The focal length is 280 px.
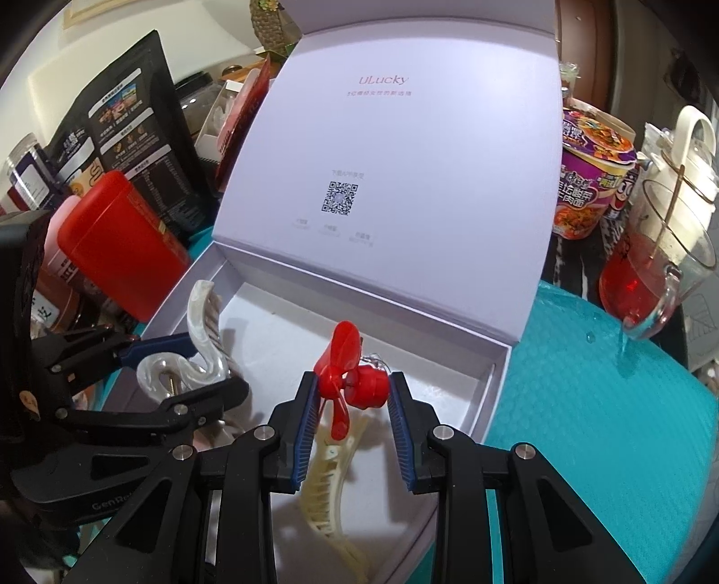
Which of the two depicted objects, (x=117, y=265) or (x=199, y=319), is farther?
(x=117, y=265)

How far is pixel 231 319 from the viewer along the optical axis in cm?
22.3

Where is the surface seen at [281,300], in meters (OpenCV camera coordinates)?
(-0.059, -0.005, 0.221)

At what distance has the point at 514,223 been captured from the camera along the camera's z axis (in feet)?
0.356

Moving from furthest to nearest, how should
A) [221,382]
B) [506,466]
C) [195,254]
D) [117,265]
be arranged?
[195,254] > [117,265] > [221,382] > [506,466]

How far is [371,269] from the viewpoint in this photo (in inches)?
5.50

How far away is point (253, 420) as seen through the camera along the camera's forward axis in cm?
17.3

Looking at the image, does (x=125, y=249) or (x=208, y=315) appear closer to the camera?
(x=208, y=315)

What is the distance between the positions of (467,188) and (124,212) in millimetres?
270

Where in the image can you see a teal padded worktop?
(597, 431)

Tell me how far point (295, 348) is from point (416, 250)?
0.114 meters

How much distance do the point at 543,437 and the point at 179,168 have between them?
0.391 meters

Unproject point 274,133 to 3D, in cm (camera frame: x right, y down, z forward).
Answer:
(-5.8, -12.8, 17.0)

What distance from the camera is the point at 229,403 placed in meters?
0.136

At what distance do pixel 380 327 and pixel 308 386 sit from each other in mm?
79

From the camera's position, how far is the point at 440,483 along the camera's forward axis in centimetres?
6.1

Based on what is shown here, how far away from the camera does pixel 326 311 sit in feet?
0.634

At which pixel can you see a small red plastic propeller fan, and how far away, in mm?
(348, 375), 109 mm

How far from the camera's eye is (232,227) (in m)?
0.186
